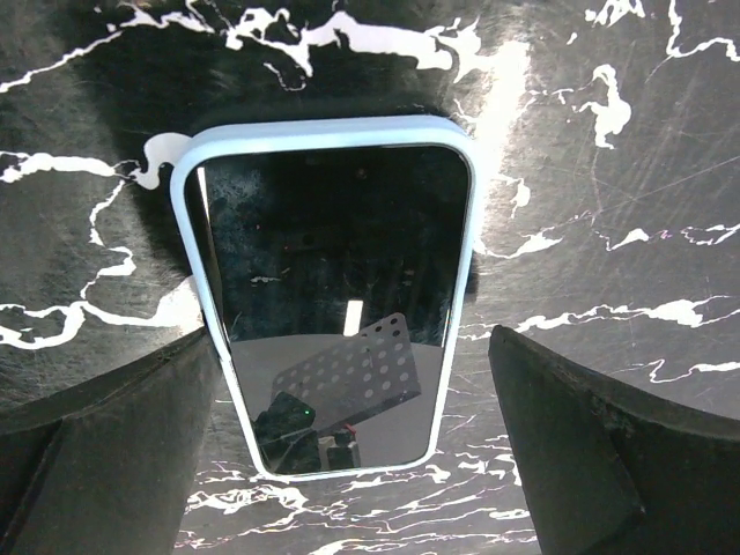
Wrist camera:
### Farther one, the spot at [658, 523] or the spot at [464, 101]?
The spot at [464, 101].

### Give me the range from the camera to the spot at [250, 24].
95 millimeters.

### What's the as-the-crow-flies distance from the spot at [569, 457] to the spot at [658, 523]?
26 millimeters.

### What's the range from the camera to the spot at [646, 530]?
71 millimeters.

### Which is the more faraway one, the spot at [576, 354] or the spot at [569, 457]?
The spot at [576, 354].

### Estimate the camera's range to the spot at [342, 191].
114 millimeters.

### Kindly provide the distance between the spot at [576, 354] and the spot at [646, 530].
124 millimeters.

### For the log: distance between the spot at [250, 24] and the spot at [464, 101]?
53 millimeters.

